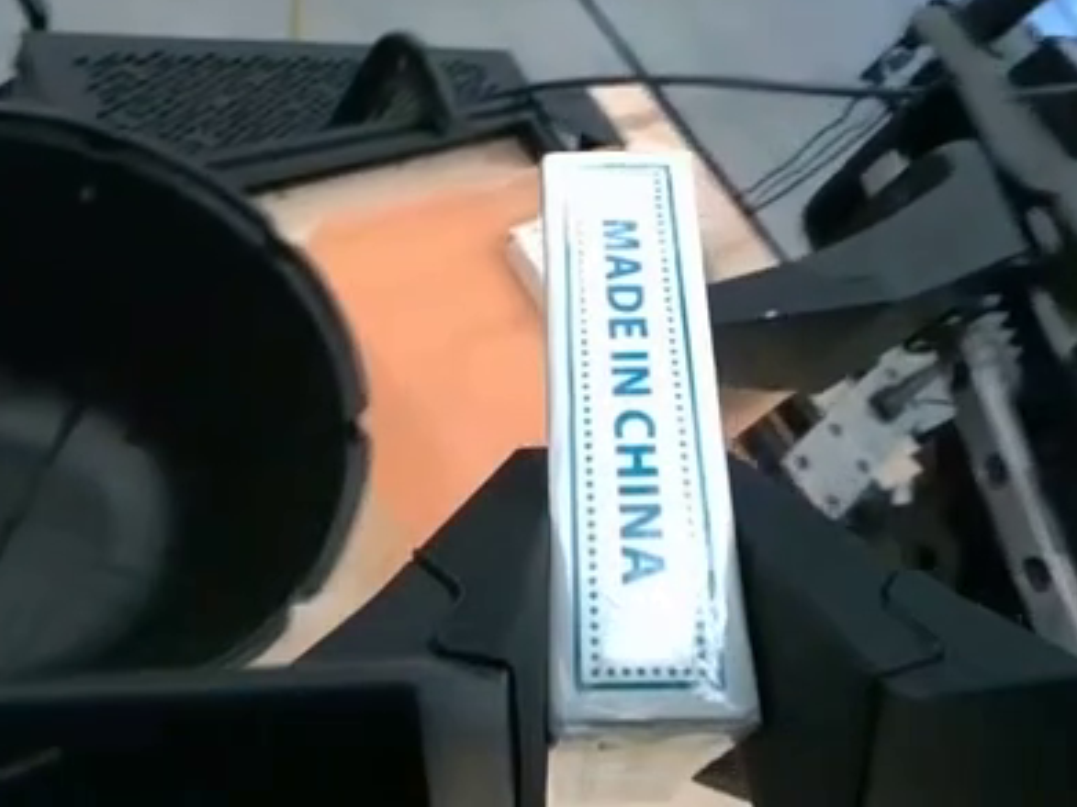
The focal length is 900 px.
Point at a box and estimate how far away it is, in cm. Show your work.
Position in the image: (634, 442)
Endpoints: (552, 442), (720, 437)
Size in pixels = √((720 - 552)² + (442 - 437)²) = 168 px
True size ≈ 1.7 cm
Depth = focal length · true size / size in pixels = 900 · 1.7 / 168 = 9.1 cm
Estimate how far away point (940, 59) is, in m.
0.840
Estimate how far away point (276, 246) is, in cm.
29.1
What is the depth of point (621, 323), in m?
0.100
